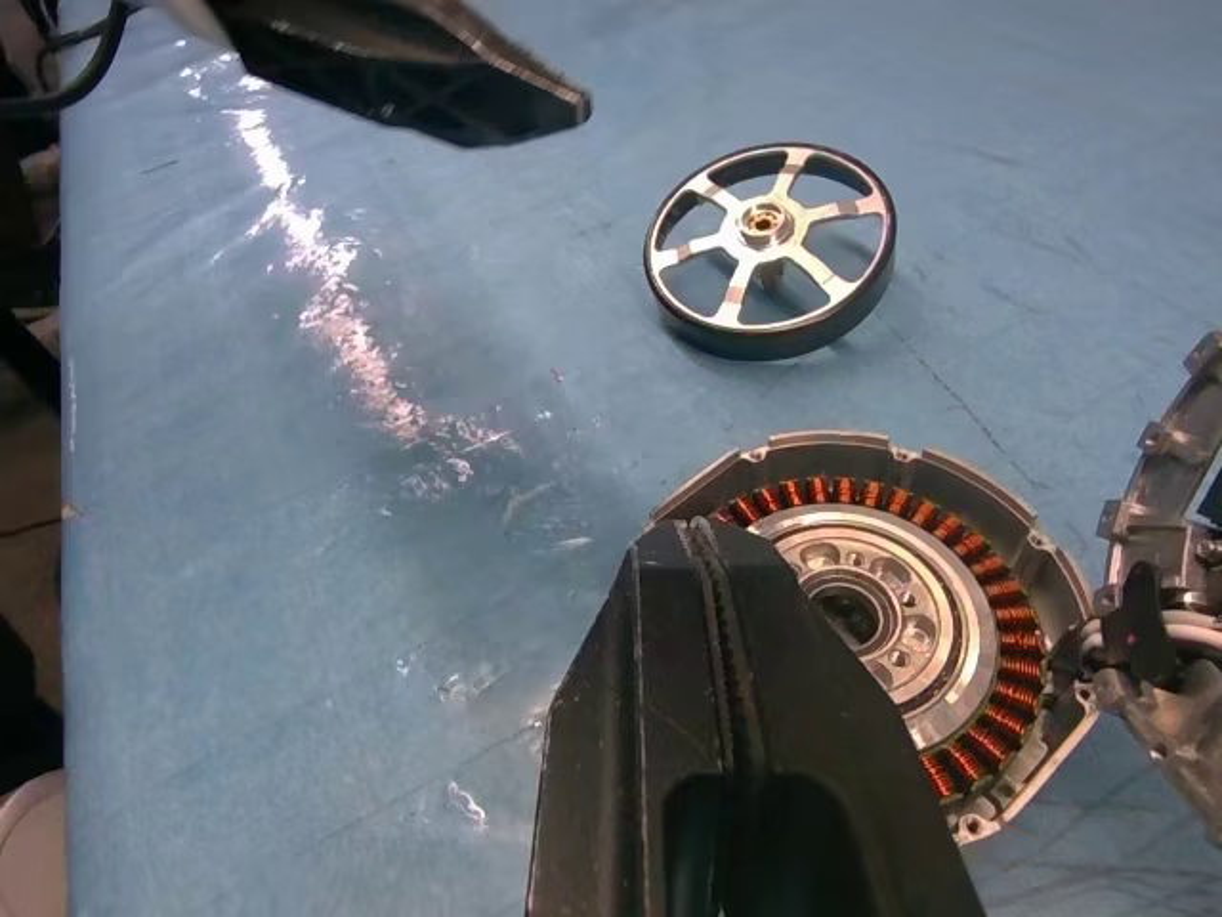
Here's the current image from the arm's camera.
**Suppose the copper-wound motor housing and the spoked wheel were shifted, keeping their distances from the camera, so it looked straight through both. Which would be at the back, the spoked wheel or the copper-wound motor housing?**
the spoked wheel

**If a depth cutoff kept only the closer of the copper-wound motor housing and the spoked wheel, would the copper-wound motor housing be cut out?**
no

